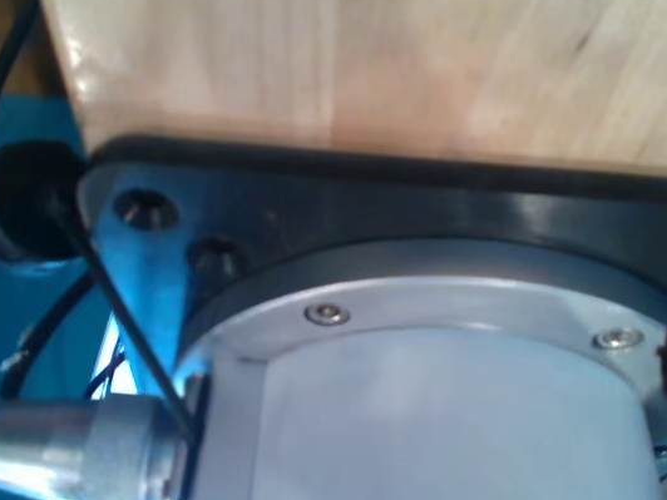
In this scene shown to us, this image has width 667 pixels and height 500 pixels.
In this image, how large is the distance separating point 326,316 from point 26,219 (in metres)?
0.056

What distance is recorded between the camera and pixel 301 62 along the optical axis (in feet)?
0.359

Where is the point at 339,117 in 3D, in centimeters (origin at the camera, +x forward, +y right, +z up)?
(11.7, 0.1, 2.0)

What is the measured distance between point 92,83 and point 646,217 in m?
0.089

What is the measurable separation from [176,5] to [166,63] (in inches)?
0.41

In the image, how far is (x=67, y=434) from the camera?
0.145 metres

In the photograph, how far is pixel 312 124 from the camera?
119 mm

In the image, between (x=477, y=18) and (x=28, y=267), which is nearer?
(x=477, y=18)

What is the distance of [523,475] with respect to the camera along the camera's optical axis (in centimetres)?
12.5

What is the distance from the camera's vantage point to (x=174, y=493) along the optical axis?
136 millimetres

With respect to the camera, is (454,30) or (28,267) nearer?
(454,30)

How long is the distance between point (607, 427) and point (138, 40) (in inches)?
3.99

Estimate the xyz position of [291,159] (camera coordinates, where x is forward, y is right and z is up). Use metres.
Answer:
(0.122, -0.007, 0.014)

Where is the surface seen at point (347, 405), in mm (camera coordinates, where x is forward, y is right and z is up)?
(133, 2, -27)

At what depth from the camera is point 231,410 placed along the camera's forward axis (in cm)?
14.5

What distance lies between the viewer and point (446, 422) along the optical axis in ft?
0.419

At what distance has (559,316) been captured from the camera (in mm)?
132

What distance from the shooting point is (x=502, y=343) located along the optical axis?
5.34 inches

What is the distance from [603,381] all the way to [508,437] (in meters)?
0.026
